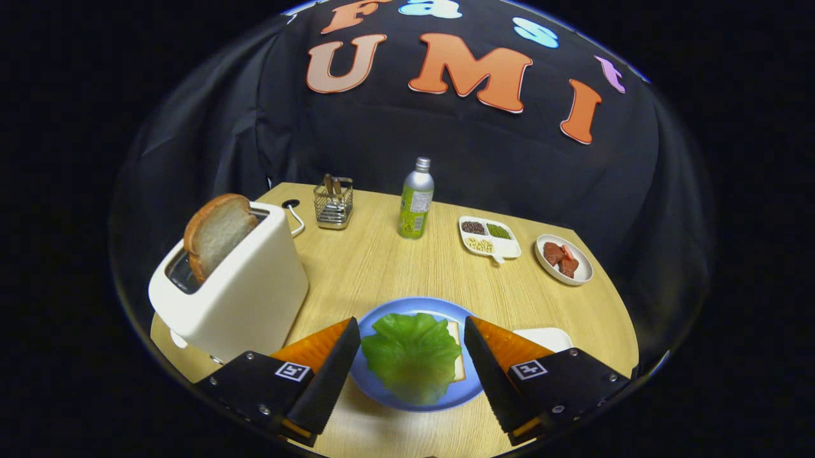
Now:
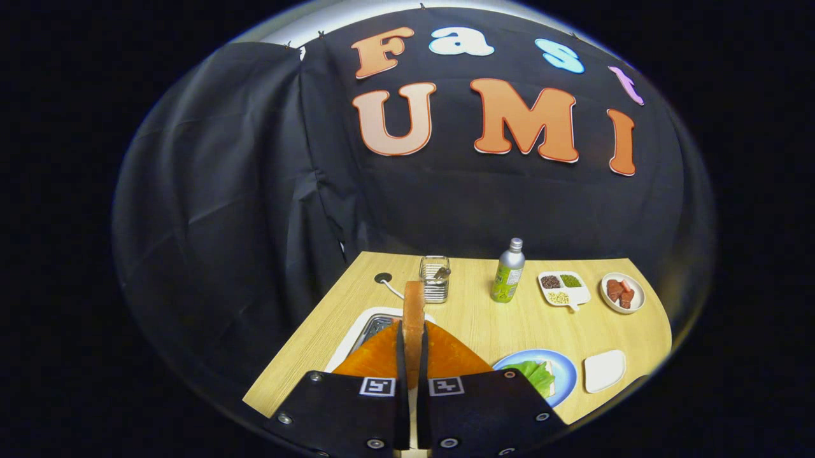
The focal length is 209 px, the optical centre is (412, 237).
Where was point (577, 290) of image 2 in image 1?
[504, 241]
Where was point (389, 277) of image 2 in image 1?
[297, 203]
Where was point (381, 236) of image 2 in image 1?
[308, 172]
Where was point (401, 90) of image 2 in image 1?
[354, 40]
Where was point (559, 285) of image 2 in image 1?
[483, 232]
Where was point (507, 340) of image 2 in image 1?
[402, 276]
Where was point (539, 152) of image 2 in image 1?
[478, 97]
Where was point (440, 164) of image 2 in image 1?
[372, 101]
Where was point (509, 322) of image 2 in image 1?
[411, 261]
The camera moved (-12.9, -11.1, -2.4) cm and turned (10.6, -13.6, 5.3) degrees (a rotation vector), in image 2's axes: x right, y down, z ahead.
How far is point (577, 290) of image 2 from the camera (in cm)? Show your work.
In image 1: (504, 241)
Lens distortion: too large to triangulate
Estimated depth ≈ 45.2 cm
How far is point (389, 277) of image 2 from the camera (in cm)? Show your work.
In image 1: (297, 203)
Lens distortion: too large to triangulate
Estimated depth ≈ 62.5 cm
